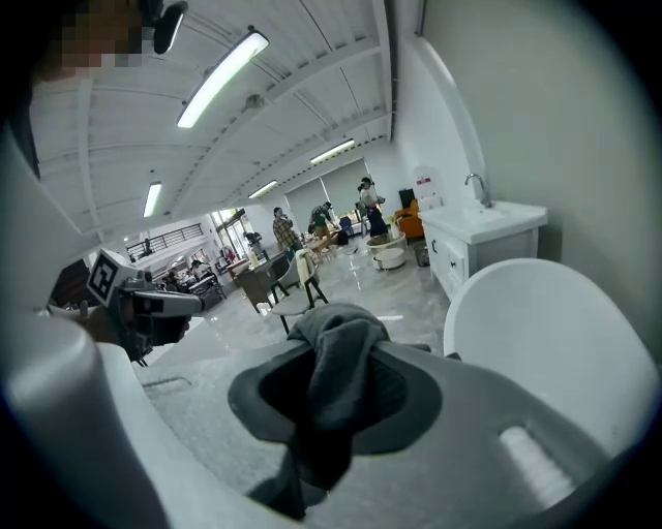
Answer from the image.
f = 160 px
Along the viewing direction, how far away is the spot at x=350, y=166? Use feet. roughly 15.4ft
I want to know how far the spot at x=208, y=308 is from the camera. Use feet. roughly 12.2ft
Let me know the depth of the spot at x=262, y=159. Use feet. roughly 10.5ft
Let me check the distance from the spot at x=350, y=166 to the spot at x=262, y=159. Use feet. roughly 9.2ft
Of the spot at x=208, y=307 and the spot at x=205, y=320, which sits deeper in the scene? the spot at x=208, y=307
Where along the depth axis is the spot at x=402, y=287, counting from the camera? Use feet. roughly 5.9ft
